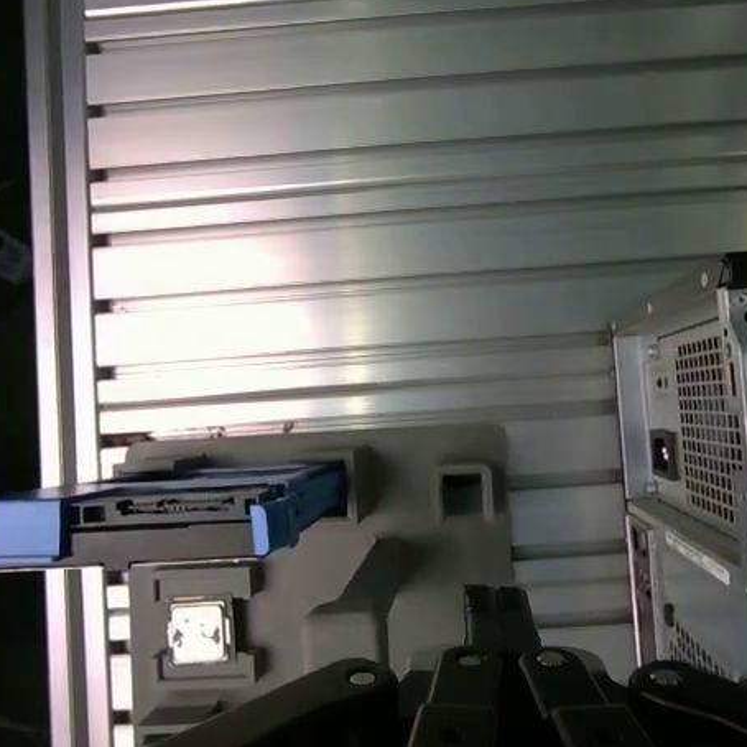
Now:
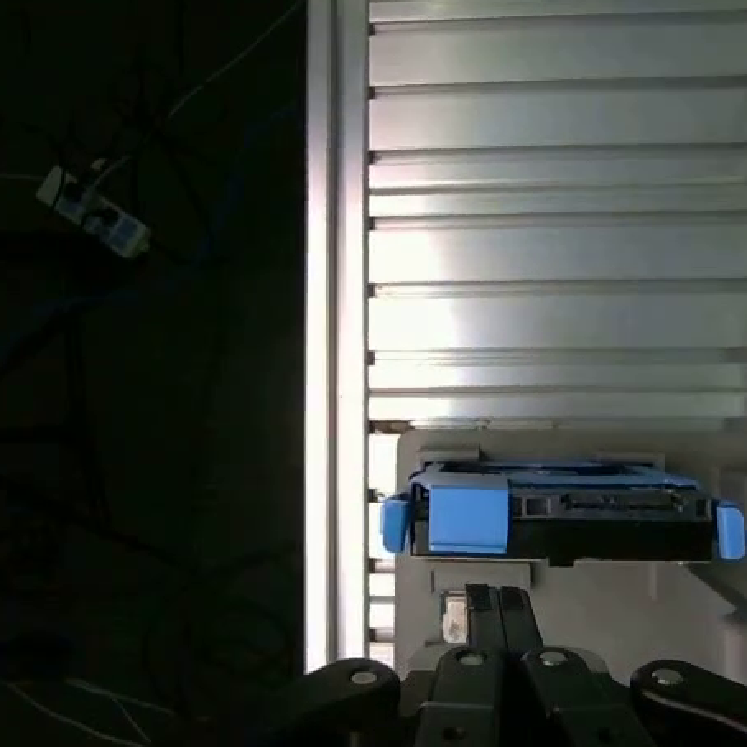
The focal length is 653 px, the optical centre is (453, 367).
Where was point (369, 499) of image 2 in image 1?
hidden
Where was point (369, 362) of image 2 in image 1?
[102, 377]
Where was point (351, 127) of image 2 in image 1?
[72, 146]
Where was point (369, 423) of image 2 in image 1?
[102, 438]
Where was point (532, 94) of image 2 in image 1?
[250, 104]
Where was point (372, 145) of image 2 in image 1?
[94, 163]
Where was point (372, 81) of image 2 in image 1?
[92, 99]
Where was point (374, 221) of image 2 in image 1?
[103, 238]
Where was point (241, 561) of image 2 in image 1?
hidden
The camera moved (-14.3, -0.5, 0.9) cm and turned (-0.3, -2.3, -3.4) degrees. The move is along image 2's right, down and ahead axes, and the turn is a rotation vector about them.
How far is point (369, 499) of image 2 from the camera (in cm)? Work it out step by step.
In image 1: hidden, so can't triangulate
Depth by eye ≈ 37.7 cm
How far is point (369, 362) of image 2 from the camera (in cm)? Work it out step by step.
In image 1: (102, 377)
Lens distortion: small
Without the rotation = (102, 377) rotated by (0.3, 2.3, 3.4) degrees = (135, 354)
Disparity in x = 135 - 369 = -234 px
Pixels from centre = 135 - 453 = -318 px
Depth = (focal length × move right - pixels from centre × move ahead) / disparity = (653 × (-14.3) - (-318) × 0.9) / (-234) = (-9337.9 - (-286.2)) / (-234) = -9051.7 / (-234) = 38.7 cm
